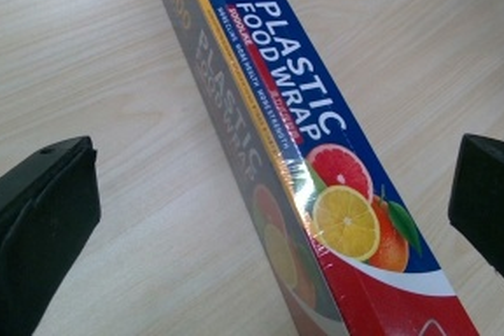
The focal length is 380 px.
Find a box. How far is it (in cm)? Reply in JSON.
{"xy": [363, 284], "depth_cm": 14.4}
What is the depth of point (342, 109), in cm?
18.6
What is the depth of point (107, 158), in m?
0.207
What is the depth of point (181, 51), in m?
0.250
